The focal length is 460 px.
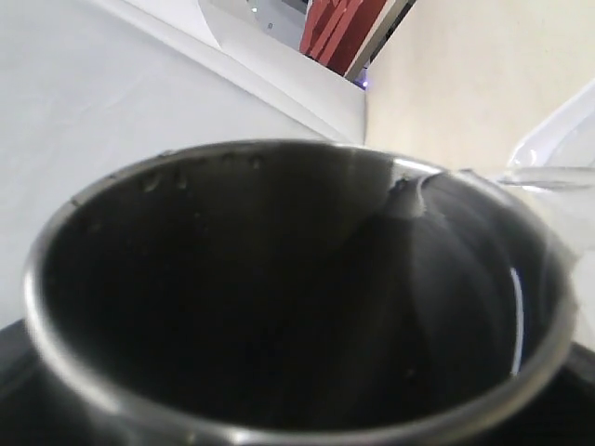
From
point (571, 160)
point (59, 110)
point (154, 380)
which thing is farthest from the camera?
point (59, 110)

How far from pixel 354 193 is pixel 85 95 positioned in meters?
0.544

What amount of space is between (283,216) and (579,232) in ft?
0.868

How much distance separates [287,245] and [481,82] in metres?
0.440

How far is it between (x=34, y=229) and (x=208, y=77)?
0.377 m

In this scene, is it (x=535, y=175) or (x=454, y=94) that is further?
(x=454, y=94)

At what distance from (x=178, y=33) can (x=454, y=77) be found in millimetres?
419

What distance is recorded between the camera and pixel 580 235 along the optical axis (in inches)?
12.12

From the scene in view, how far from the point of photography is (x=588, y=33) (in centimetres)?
37.4

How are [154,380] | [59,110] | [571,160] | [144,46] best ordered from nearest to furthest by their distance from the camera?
[154,380] → [571,160] → [59,110] → [144,46]

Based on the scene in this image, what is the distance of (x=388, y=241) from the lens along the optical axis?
0.409 feet

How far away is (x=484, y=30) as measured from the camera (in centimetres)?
53.4

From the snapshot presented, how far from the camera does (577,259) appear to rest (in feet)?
0.987

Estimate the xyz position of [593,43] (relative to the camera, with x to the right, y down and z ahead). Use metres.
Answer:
(0.235, -0.126, 0.365)

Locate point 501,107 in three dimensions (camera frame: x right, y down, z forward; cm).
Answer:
(19.9, -9.2, 44.6)

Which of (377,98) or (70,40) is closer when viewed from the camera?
(70,40)

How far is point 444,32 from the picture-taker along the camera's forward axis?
635mm

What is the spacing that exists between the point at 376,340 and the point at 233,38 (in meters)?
0.700

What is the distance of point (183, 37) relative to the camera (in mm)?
718

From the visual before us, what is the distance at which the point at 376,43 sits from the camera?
1.028 m

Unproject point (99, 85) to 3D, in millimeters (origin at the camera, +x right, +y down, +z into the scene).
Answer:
(-253, -152, 597)

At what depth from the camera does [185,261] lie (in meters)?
0.121

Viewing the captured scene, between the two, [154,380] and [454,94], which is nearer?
[154,380]
